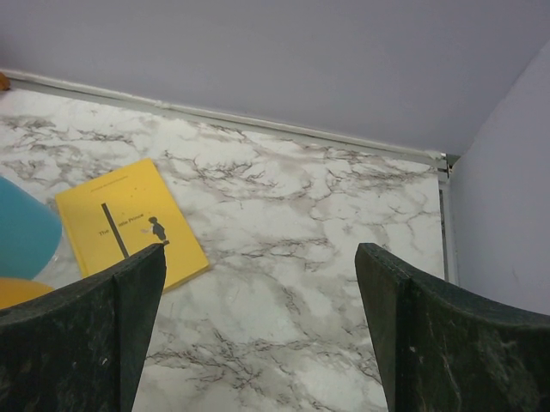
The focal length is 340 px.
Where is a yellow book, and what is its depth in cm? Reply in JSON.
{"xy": [125, 210], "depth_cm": 48.6}
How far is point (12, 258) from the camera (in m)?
0.241
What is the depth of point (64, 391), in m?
0.076
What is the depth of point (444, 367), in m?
0.075
